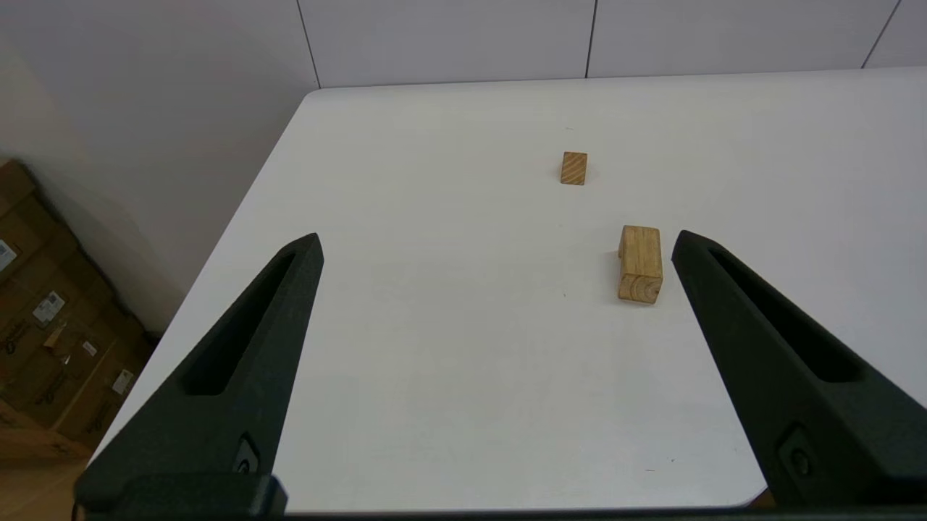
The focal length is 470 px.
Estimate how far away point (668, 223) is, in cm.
44.7
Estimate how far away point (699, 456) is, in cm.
28.6
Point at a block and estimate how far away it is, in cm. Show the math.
Position in the image: (639, 248)
Edge pixels: (640, 226), (640, 302)
Span in the image = 302 - 226 = 76 px
Real span: about 6.5 cm
Distance from the camera = focal length * real span / span in the image = 470 * 6.5 / 76 = 40.2 cm
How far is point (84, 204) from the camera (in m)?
0.90
